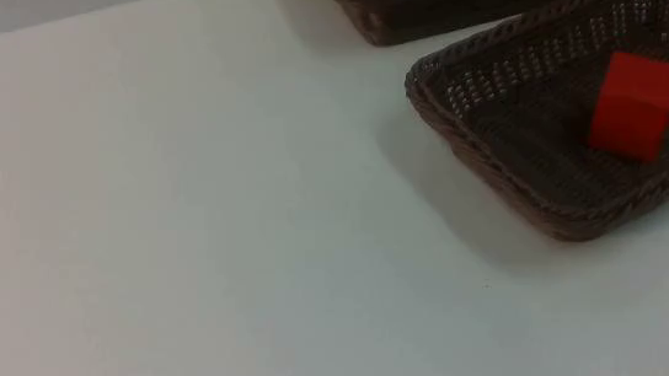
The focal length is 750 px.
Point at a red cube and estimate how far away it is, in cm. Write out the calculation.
Pixel: (637, 100)
Opposite edges: (621, 156), (649, 59)
Size in the image = √((649 - 621)² + (156 - 59)²) = 101 px
True size ≈ 6.9 cm
Depth = focal length × true size / size in the image = 750 × 6.9 / 101 = 51.2 cm
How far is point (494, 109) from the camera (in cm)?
57.7
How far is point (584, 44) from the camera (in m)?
0.603
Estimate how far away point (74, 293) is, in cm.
49.4
